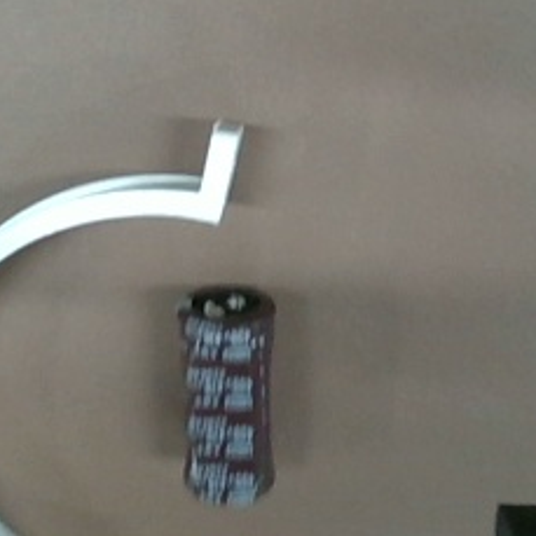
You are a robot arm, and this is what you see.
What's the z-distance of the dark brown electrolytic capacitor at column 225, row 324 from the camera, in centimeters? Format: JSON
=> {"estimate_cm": 26.1}
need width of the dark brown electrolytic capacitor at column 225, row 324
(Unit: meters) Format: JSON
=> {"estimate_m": 0.024}
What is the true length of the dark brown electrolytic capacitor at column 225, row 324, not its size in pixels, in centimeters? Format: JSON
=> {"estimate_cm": 6.7}
